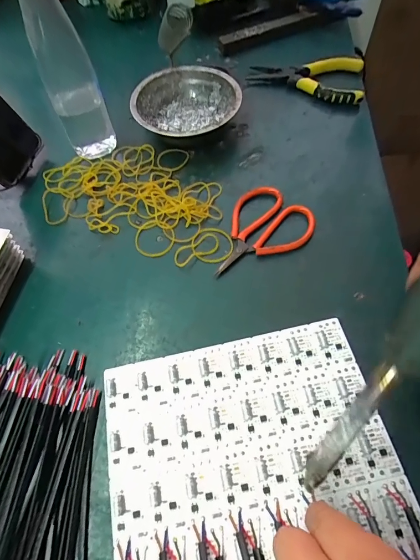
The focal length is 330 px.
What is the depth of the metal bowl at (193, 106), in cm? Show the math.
Edges: (129, 101), (242, 101)
Real size ≈ 13.9 cm
Size in the image = 242 − 129 = 113 px
Depth = focal length × real size / size in the image = 330 × 13.9 / 113 = 40.6 cm
